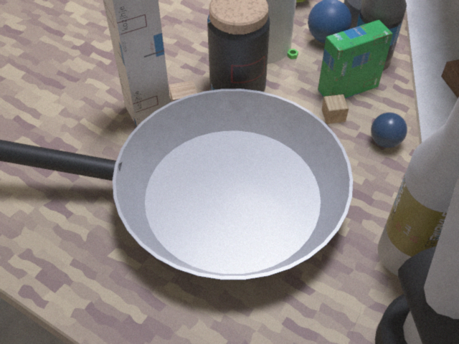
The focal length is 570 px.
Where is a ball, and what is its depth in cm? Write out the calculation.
Location: (328, 19)
Opposite edges: (309, 29), (347, 8)
Size in the image = sqrt((347 - 309)^2 + (29 - 8)^2) = 43 px
Real size: about 5.3 cm
Depth = focal length * real size / size in the image = 570 * 5.3 / 43 = 70.3 cm
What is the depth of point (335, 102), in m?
0.666
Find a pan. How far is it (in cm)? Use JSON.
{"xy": [221, 182], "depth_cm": 61.9}
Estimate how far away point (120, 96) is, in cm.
70.6
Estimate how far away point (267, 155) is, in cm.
64.2
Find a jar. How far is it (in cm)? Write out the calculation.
Location: (238, 44)
Opposite edges: (208, 46), (267, 46)
Size in the image = 267 - 208 = 59 px
Real size: about 6.7 cm
Depth = focal length * real size / size in the image = 570 * 6.7 / 59 = 64.7 cm
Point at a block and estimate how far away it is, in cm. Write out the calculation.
Location: (335, 109)
Opposite edges: (333, 95), (336, 122)
Size in the image = sqrt((336 - 333)^2 + (122 - 95)^2) = 27 px
Real size: about 3.2 cm
Depth = focal length * real size / size in the image = 570 * 3.2 / 27 = 67.6 cm
